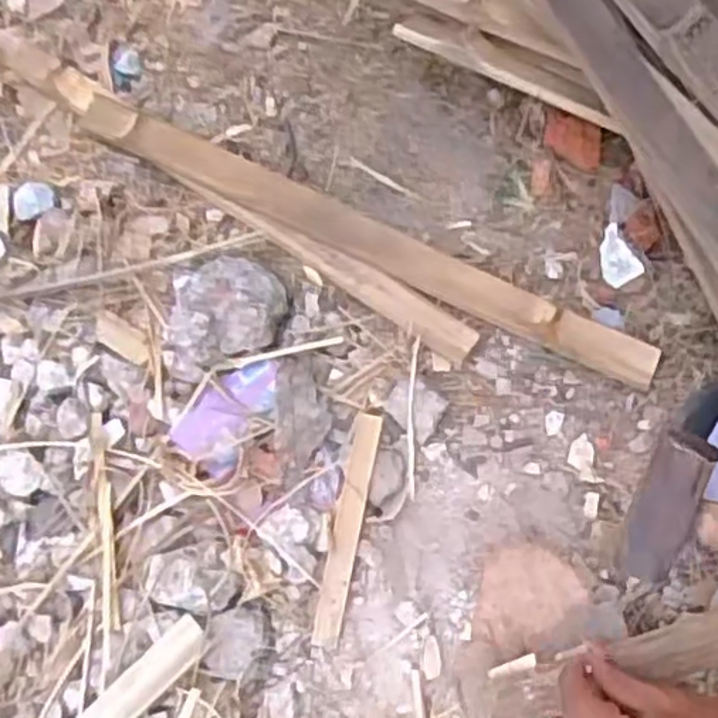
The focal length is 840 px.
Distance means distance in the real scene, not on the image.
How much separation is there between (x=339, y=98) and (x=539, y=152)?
17.9 cm

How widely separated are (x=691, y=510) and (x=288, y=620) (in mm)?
305

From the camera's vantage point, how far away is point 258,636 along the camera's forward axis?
0.565 m

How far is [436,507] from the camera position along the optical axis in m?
0.600

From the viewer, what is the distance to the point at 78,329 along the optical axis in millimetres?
699

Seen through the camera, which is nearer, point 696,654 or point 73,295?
point 696,654

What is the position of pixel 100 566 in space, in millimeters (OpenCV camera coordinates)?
(-178, 148, 614)

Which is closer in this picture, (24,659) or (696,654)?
(696,654)

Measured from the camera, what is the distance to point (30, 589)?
61.6cm

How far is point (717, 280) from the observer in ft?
1.644

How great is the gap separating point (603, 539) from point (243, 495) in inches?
10.14

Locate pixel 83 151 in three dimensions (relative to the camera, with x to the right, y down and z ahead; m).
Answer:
(-0.216, -0.161, 0.770)

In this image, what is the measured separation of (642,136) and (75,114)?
1.562 feet

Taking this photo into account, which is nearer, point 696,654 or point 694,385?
point 696,654

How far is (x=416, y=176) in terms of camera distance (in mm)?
702

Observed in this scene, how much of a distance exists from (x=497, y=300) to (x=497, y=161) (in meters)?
0.123

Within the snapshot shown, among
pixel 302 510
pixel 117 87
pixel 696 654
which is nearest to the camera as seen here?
pixel 696 654

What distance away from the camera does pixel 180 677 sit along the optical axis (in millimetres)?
570

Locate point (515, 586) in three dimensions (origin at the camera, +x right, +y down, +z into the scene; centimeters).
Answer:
(9.9, 14.4, 51.2)

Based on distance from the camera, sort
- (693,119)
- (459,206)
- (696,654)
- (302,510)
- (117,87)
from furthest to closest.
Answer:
1. (117,87)
2. (459,206)
3. (302,510)
4. (693,119)
5. (696,654)

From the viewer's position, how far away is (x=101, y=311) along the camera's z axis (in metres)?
0.699

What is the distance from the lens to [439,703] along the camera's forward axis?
53.4 cm

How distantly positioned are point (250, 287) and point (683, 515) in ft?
1.226
